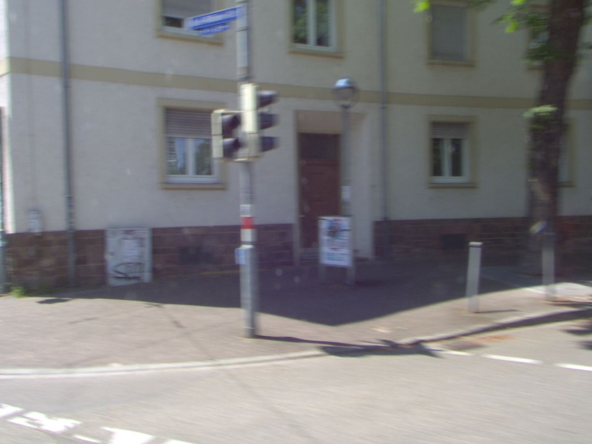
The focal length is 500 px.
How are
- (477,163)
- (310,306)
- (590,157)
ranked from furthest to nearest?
(590,157)
(477,163)
(310,306)

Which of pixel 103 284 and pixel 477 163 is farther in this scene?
pixel 477 163

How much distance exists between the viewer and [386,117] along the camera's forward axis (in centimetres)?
1257

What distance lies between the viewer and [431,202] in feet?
43.0

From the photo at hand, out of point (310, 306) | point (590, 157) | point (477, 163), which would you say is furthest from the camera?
point (590, 157)

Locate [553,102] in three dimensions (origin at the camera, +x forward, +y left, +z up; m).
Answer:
(9.67, -4.73, 2.13)

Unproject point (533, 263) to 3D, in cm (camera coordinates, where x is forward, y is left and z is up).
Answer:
(1000, -453, -76)

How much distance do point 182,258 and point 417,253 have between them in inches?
235

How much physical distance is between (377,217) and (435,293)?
13.4ft

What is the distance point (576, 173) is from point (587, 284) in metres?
5.92

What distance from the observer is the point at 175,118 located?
1052 centimetres

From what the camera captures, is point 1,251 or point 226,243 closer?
point 1,251

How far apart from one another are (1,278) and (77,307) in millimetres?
2071

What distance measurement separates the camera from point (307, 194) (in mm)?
12650

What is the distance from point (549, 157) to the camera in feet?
32.0

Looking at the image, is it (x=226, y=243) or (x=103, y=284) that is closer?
(x=103, y=284)

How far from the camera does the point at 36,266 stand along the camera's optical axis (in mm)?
8911

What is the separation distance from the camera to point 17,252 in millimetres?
8760

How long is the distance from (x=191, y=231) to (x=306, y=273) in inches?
101

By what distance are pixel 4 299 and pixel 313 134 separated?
25.4ft

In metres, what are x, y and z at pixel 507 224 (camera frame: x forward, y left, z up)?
(13.76, -5.58, -0.05)

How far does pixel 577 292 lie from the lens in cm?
872

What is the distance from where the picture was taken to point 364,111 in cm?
1238
